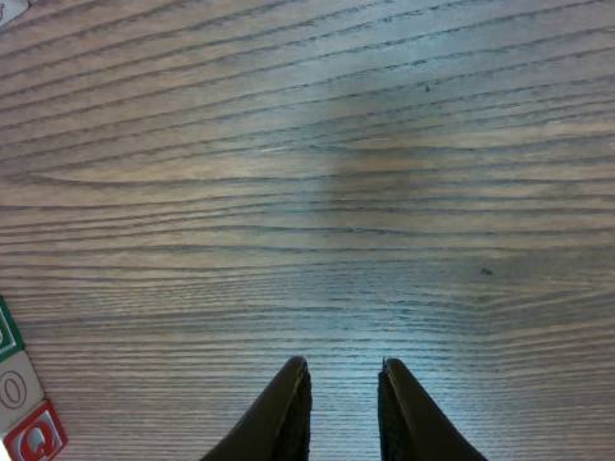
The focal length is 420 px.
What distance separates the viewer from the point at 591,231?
0.164 metres

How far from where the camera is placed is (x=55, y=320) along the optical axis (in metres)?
0.221

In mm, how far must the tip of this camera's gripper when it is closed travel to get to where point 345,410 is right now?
126

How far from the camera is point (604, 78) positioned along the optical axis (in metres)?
0.149

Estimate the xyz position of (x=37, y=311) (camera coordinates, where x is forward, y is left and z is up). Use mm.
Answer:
(222, 136, -41)

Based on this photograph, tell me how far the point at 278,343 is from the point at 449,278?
0.285 feet

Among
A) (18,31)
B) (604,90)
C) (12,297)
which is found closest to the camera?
(604,90)

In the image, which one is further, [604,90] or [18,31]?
[18,31]

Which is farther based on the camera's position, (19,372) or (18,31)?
(19,372)

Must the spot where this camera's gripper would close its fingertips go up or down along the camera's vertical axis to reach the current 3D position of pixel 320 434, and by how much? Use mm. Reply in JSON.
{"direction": "down", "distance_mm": 71}

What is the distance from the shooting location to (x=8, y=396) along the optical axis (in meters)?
0.216

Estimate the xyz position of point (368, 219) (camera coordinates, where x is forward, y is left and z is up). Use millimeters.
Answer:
(180, -27, 5)

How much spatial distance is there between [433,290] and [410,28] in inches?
4.30

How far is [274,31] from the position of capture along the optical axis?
0.167m

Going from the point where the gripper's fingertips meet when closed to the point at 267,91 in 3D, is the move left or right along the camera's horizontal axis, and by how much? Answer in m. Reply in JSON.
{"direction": "left", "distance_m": 0.024}

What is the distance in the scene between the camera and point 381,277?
0.186 metres

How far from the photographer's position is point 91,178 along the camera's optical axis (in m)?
0.197

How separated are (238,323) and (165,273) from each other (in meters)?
0.042

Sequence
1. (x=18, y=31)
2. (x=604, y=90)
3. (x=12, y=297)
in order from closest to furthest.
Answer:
(x=604, y=90) → (x=18, y=31) → (x=12, y=297)

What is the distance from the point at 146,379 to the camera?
0.728 feet

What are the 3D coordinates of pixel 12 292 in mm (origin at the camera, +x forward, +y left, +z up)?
(221, 148, -31)

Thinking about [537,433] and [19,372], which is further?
[19,372]

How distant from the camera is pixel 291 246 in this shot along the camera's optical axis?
18.9 centimetres

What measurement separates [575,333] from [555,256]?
3.9 cm

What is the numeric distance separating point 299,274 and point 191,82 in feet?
0.310

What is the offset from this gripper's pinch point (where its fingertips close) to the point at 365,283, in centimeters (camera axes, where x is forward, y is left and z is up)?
(9.3, -1.9, 1.0)

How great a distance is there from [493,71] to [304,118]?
0.254ft
